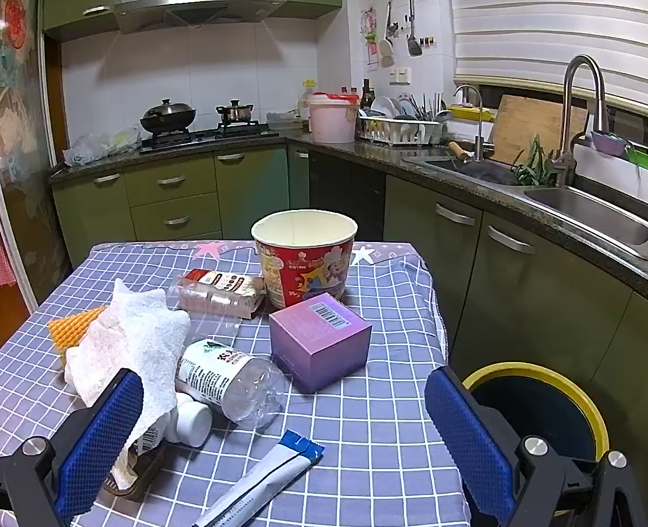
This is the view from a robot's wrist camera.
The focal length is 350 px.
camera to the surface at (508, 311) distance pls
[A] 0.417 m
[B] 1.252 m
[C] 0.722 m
[C] 0.722 m
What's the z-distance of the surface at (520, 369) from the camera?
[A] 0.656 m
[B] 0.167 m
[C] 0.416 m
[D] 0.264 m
[C] 0.416 m
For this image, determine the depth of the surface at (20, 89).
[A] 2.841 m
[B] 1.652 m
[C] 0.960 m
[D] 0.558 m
[C] 0.960 m
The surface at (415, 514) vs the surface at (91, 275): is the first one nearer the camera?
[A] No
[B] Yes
[B] Yes
